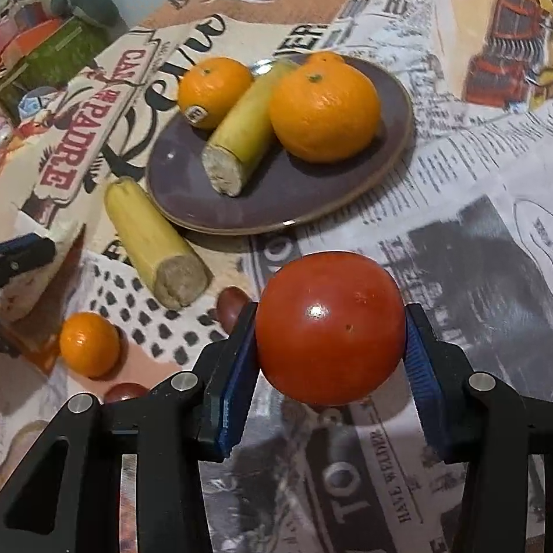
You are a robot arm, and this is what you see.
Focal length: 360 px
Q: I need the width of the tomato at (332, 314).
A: 1.7 inches.
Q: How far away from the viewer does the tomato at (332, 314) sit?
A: 3.7 inches.
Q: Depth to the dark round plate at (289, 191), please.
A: 8.5 inches.
